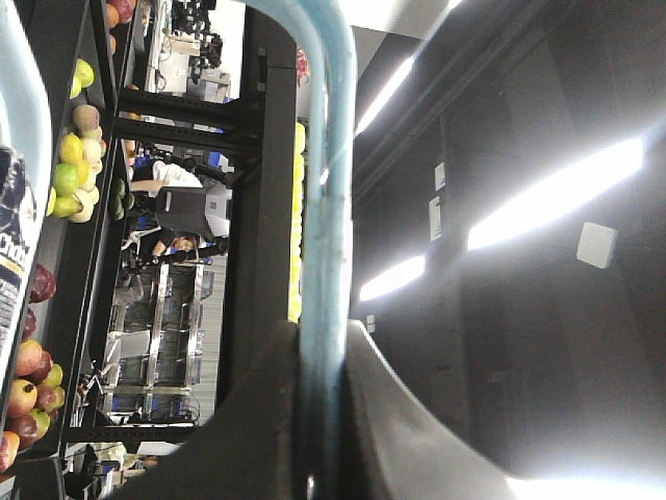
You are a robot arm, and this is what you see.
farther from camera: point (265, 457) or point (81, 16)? point (81, 16)
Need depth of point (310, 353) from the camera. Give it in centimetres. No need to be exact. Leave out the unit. 10
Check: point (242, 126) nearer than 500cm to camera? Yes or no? Yes
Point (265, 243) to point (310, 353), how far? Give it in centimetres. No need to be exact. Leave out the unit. 145
